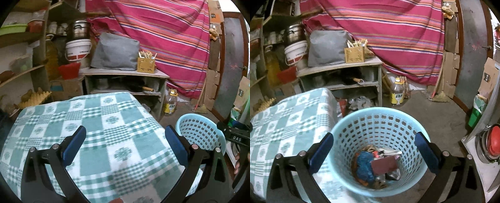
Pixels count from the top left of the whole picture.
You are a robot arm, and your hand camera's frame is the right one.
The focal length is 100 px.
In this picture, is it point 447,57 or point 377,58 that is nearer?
point 377,58

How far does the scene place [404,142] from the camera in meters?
0.306

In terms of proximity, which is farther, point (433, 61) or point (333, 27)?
point (433, 61)

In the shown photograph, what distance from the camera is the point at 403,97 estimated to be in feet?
3.648

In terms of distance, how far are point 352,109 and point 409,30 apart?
1119 millimetres

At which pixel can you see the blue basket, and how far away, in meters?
[407,117], 0.275 meters

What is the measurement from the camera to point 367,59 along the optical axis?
83.2 centimetres

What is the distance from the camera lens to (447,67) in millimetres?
1138

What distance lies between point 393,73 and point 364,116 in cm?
103.3

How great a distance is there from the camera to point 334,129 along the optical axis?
233 millimetres

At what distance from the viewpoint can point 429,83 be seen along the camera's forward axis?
4.302 feet

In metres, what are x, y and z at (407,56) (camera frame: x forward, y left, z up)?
(1.046, -0.384, 0.527)

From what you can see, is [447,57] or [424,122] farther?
[447,57]

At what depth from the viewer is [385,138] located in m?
0.360

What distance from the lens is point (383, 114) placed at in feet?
1.031

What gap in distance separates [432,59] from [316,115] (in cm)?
140.4

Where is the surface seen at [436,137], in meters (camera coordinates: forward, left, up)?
(0.747, -0.563, -0.329)

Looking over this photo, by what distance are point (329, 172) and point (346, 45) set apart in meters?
0.846
